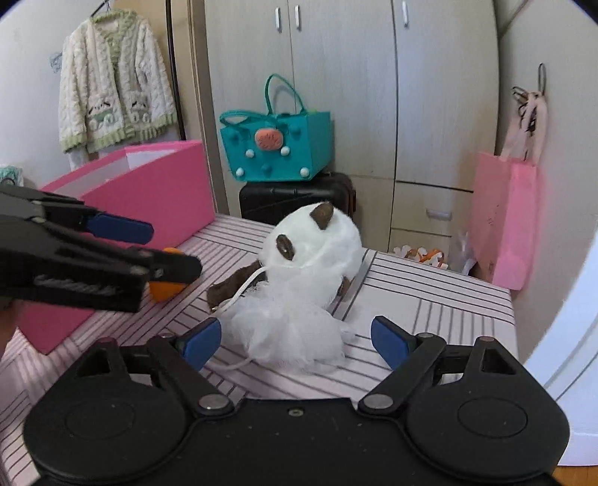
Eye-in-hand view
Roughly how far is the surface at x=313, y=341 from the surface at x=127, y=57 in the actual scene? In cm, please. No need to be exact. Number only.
135
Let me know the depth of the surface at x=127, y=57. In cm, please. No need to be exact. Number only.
80
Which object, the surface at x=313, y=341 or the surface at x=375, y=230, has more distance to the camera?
surface at x=375, y=230
